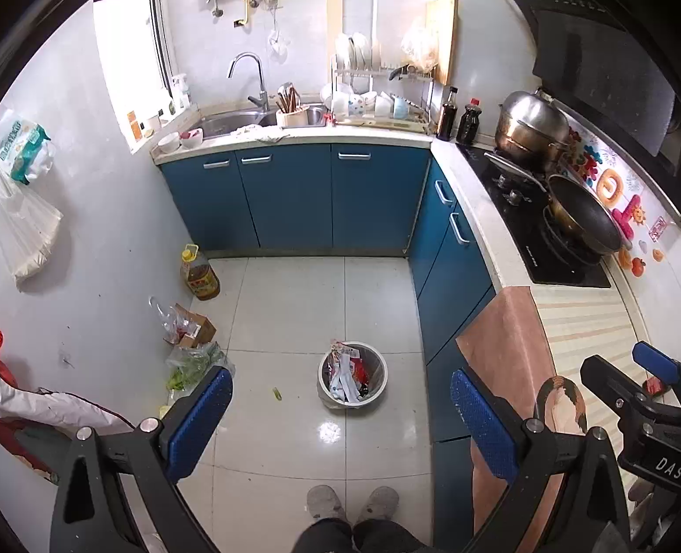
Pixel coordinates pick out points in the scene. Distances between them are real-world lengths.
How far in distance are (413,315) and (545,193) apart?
0.946 metres

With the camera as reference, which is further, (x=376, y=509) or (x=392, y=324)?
(x=392, y=324)

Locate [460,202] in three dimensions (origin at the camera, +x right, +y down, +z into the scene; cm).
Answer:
(37.6, -23.6, 75.2)

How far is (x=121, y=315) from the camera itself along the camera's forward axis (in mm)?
784

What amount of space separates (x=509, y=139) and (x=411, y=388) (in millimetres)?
1137

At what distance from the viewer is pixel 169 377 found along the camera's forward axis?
1071mm

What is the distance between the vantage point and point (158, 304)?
1.053 m

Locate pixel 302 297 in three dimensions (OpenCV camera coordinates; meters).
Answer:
(-0.205, 0.116, 1.437)

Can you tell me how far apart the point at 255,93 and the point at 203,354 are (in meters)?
1.426

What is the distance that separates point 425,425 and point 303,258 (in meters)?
1.147

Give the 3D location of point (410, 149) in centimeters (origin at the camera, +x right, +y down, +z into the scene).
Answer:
(29.5, -54.0, 101.7)

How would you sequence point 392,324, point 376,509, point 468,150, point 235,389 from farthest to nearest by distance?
point 392,324 > point 235,389 > point 468,150 > point 376,509

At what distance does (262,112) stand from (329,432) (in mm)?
1631

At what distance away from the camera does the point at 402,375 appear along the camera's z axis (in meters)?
1.169

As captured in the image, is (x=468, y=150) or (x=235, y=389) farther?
(x=235, y=389)

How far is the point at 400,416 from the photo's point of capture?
3.438 ft

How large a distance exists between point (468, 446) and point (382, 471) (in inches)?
19.62

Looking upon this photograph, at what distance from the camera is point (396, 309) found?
139.1 centimetres

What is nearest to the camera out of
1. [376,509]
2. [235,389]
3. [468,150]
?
[376,509]

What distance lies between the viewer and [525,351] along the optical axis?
42.9 cm

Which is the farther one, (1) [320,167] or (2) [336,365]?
(1) [320,167]

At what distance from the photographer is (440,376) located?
90.1cm

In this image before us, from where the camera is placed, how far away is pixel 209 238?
1.434 m
